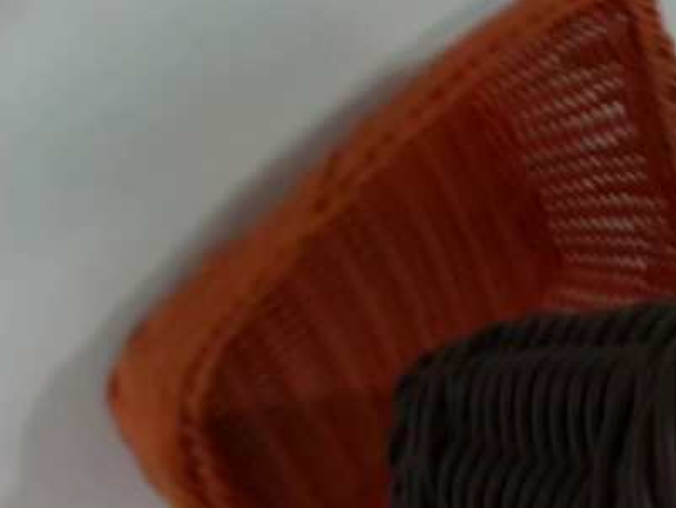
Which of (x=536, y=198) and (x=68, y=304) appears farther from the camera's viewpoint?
(x=536, y=198)

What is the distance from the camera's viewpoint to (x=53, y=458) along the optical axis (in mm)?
348

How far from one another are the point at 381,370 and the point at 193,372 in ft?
0.536

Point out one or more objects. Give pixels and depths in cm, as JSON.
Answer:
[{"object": "orange basket", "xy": [445, 274], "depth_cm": 46.5}]

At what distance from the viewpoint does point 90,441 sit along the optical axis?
14.08 inches

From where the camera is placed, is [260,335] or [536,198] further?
[536,198]

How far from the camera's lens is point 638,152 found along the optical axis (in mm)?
463

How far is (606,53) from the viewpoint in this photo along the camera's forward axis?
0.438 meters

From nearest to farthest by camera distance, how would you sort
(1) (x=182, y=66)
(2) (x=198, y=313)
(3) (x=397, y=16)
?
(2) (x=198, y=313), (1) (x=182, y=66), (3) (x=397, y=16)

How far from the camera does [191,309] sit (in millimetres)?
319

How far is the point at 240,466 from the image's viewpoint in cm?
39.1

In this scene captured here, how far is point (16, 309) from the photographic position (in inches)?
13.20

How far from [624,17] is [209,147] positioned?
0.583 ft

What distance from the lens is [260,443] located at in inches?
15.61

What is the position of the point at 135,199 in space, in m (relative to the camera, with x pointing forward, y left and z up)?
(0.364, 0.072, 0.019)

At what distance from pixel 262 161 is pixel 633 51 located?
16.3cm

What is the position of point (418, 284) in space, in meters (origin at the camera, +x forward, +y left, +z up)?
(0.453, -0.036, -0.013)

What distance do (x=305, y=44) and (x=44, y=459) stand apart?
190 millimetres
